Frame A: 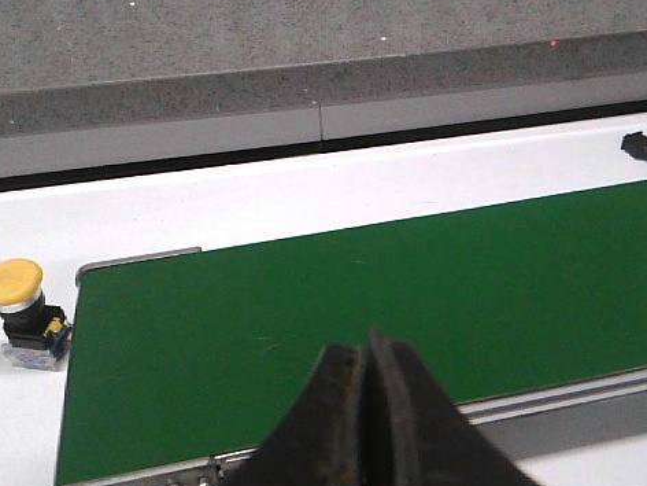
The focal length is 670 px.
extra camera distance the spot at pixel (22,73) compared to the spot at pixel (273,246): 5 inches
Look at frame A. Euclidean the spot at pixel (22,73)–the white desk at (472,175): 15 inches
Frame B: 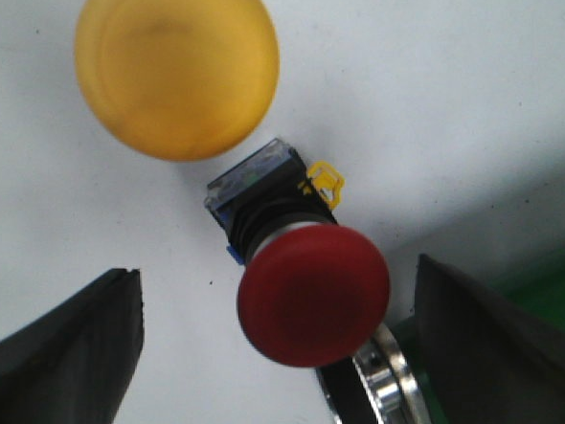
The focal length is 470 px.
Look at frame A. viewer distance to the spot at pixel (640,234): 17 inches
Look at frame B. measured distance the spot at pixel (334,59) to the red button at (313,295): 4 inches
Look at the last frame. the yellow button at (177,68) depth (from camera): 3 inches
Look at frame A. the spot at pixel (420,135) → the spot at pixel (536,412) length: 13 inches
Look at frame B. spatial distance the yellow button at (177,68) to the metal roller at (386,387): 4 inches
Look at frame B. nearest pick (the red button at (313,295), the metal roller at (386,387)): the red button
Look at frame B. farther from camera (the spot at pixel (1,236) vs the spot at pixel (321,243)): the spot at pixel (1,236)
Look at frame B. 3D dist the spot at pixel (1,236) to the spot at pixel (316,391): 6 inches
